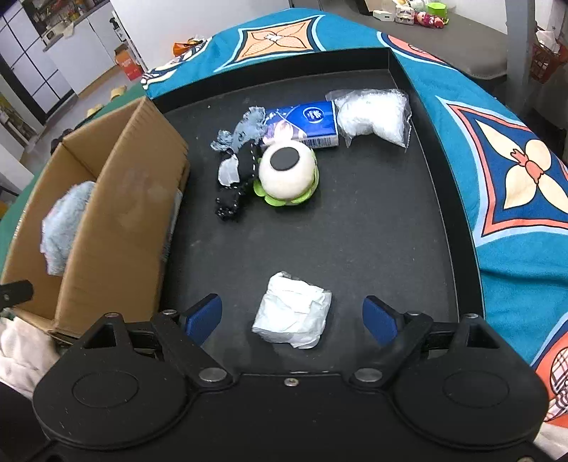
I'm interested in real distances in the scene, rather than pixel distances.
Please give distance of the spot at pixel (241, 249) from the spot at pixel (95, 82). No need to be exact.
I'd say 270 cm.
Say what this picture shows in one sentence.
A two-fingered gripper is positioned over a black tray of small items, with a white wrapped bundle between its fingers and an open cardboard box to the left.
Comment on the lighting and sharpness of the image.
The scene is evenly lit and the objects on the tray are reasonably clear.
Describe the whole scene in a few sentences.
A black tray sits on a bright blue patterned cloth, holding a white wrapped bundle near the gripper and a cluster of small items farther back, including a blue packet, a clear plastic bag with white contents and a round white and green object. An open cardboard box with a pale crumpled item inside stands to the left. Dark gripper fingers with blue pads reach in from the bottom, and part of a room shows in the background.
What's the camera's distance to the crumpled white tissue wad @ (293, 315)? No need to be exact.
Approximately 15 cm.
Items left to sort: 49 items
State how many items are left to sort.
There are 49 items left to sort.
